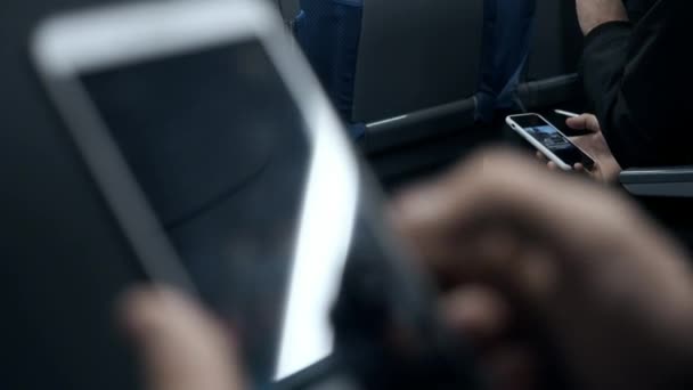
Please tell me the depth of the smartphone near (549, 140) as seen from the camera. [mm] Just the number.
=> 1410
